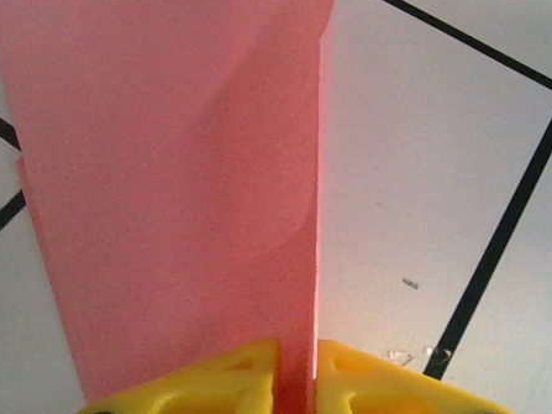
(1) Along the viewing direction, how far away is point (99, 132)?
[A] 8cm [B] 12cm [C] 5cm
Solution: [B] 12cm
(2) Now find how far point (99, 132) is from point (132, 209). Report lengths in centimetres. Roughly is fine.
Solution: 2cm.
(3) Give the depth of point (421, 331) relative to the camera.
[A] 3cm [B] 1cm [C] 11cm [D] 5cm
Solution: [C] 11cm
(4) Which is farther from the spot the photo was taken from, point (347, 366) or point (126, 162)?
[A] point (126, 162) [B] point (347, 366)
Solution: [A] point (126, 162)
